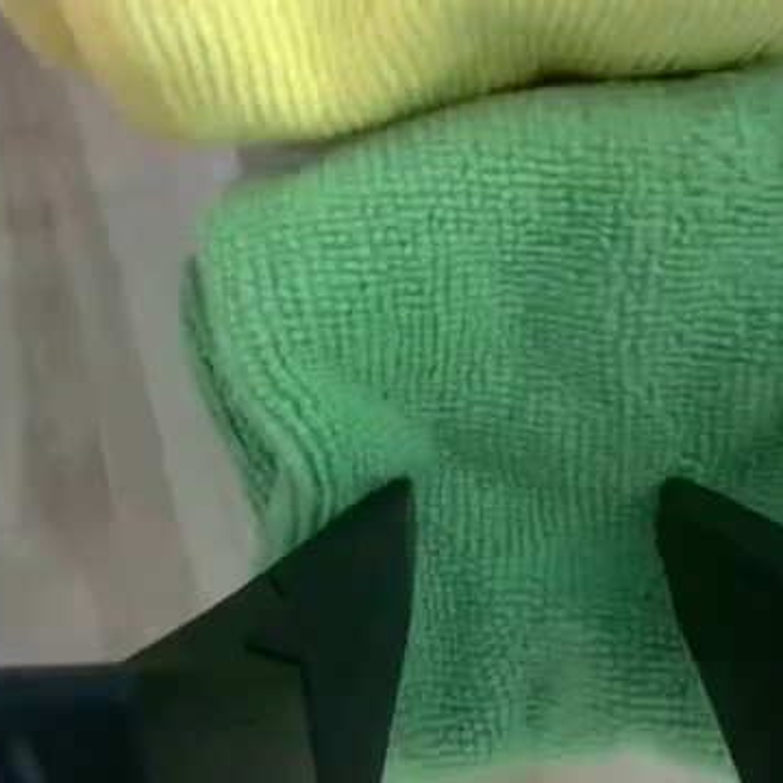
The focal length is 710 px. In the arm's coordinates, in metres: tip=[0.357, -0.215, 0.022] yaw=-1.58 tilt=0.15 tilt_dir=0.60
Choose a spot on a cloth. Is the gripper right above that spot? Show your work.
Cloth: pixel (222, 68)
Spot straight below the gripper: (556, 510)
Gap right in the picture: about -0.043 m
Gap up in the picture: about 0.062 m
Picture right, in the arm's axes = (cos(yaw), sin(yaw)) = (cos(-1.58), sin(-1.58)) = (-0.009, -1.000)
Picture up, in the arm's axes = (-sin(yaw), cos(yaw)) = (1.000, -0.009)
Move = gap right * picture right + gap up * picture up = -0.043 * (-0.009, -1.000) + 0.062 * (1.000, -0.009) = (0.062, 0.042) m
New position = tip + move = (0.357, -0.215) + (0.062, 0.042) = (0.419, -0.173) m
Length of the move = sqrt(0.062^2 + 0.042^2) = 0.075 m
Lined up (within 0.02 m)? 0.075 >= 0.02, so no
